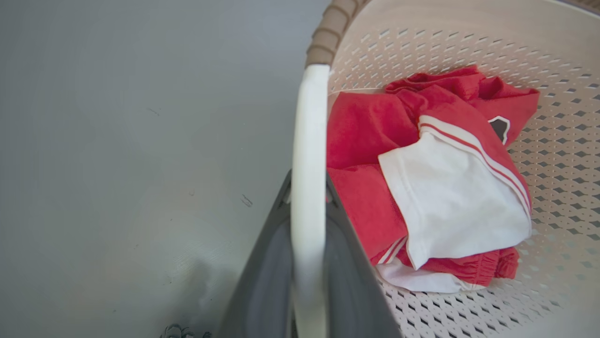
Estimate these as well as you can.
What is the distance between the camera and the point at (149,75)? 34 centimeters
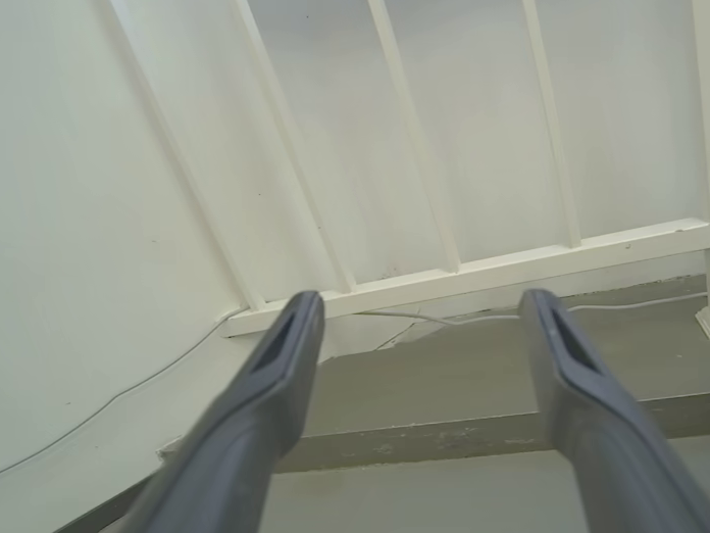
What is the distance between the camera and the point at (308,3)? 93 centimeters
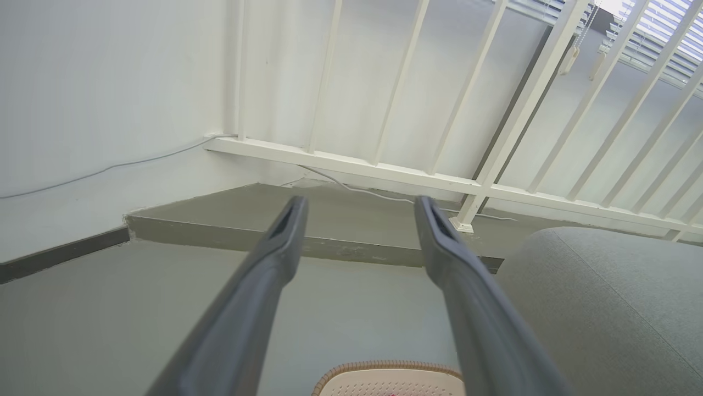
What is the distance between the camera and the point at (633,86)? 85 centimeters
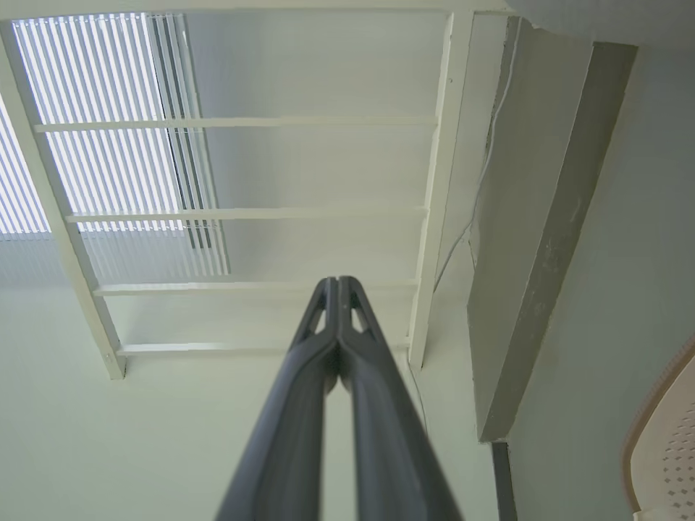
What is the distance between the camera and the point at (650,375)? 54 centimeters
